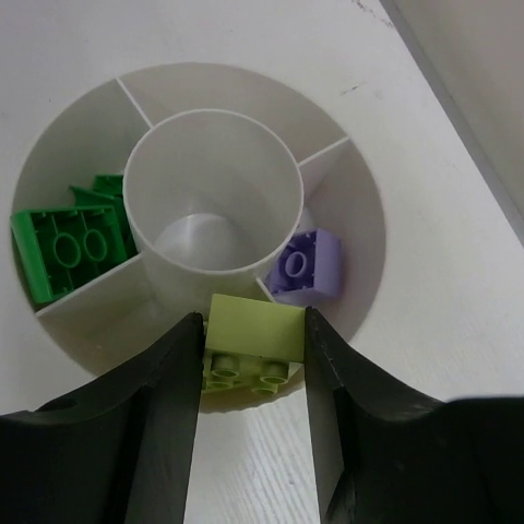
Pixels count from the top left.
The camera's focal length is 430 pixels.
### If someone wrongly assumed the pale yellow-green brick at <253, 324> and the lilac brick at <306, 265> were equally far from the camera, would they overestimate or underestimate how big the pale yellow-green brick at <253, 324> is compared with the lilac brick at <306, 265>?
overestimate

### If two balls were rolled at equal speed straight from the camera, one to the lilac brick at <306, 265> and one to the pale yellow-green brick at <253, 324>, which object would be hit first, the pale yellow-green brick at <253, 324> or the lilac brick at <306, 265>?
the pale yellow-green brick

